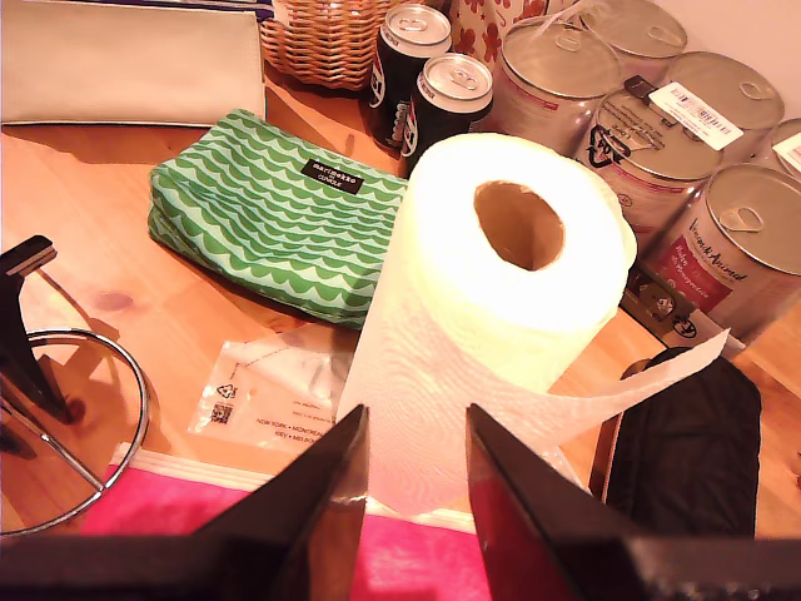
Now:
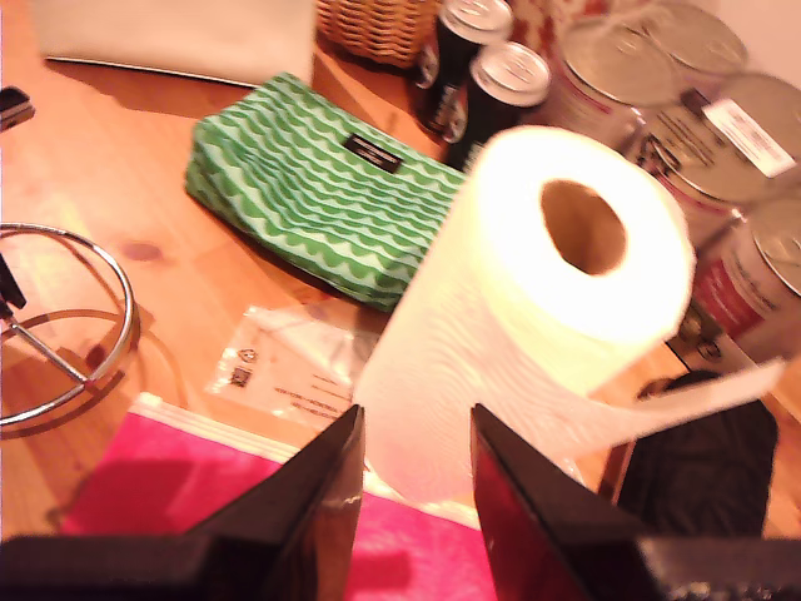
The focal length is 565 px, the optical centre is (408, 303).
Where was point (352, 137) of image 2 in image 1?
[310, 163]
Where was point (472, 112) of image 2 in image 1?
[421, 125]
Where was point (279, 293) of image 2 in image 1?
[253, 325]
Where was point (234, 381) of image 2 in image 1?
[216, 418]
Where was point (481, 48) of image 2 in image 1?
[425, 62]
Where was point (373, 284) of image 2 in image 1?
[343, 305]
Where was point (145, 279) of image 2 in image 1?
[119, 328]
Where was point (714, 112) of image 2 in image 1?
[658, 95]
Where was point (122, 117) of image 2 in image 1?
[81, 172]
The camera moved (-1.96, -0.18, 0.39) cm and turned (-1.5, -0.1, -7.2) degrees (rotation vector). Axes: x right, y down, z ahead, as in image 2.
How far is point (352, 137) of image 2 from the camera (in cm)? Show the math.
Same point in image 1: (310, 163)
Lens distortion: small
Corrected for the turn = (310, 163) rotated by (1.5, 0.1, 7.2) degrees = (330, 136)
Shift in x = 330 - 352 = -22 px
Pixels from centre = 330 - 408 = -78 px
Depth = (focal length * move right - pixels from centre * move ahead) / shift = (565 * (-1.96) - (-78) * 0.39) / (-22) = (-1107.4 - (-30.42)) / (-22) = -1076.98 / (-22) = 49.0 cm
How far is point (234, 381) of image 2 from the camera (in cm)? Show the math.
Same point in image 1: (216, 418)
Lens distortion: small
Corrected for the turn = (216, 418) rotated by (1.5, 0.1, 7.2) degrees = (206, 378)
Shift in x = 206 - 234 = -28 px
Pixels from centre = 206 - 408 = -202 px
Depth = (focal length * move right - pixels from centre * move ahead) / shift = (565 * (-1.96) - (-202) * 0.39) / (-28) = (-1107.4 - (-78.78)) / (-28) = -1028.62 / (-28) = 36.7 cm
